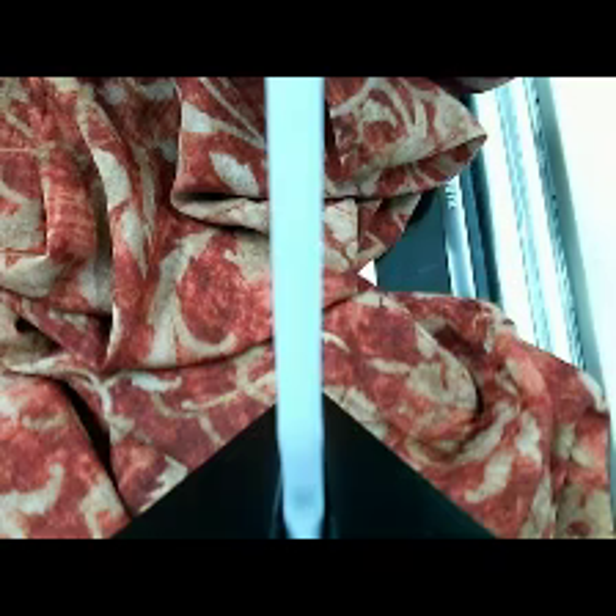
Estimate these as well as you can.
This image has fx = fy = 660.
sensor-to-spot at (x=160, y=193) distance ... 11.7 in
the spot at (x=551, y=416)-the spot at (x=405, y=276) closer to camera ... the spot at (x=551, y=416)
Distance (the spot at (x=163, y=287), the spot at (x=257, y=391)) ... 2.4 in
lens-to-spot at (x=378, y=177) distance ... 12.7 in
